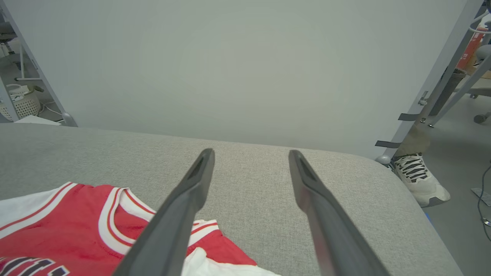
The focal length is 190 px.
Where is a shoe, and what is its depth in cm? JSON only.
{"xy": [430, 194], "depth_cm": 54.6}
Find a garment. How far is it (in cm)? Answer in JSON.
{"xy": [72, 226], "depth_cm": 22.5}
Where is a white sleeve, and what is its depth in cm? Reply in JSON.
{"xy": [200, 265], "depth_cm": 19.1}
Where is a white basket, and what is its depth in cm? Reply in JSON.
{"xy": [33, 104], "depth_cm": 118.8}
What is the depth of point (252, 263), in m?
0.21
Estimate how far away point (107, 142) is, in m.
0.39
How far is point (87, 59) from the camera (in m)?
0.56
